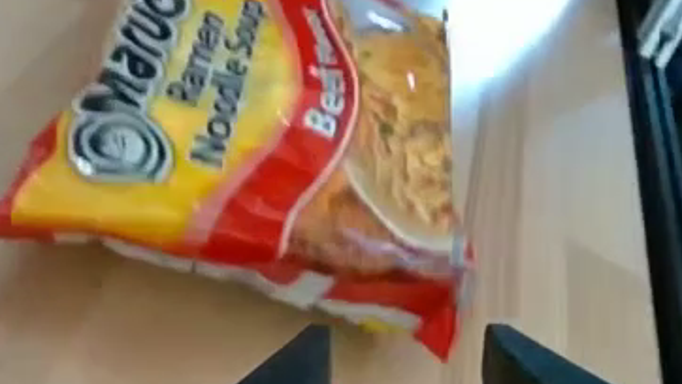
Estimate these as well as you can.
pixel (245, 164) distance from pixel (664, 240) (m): 0.212
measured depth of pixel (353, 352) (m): 0.167
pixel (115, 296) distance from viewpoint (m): 0.146
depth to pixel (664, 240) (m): 0.274
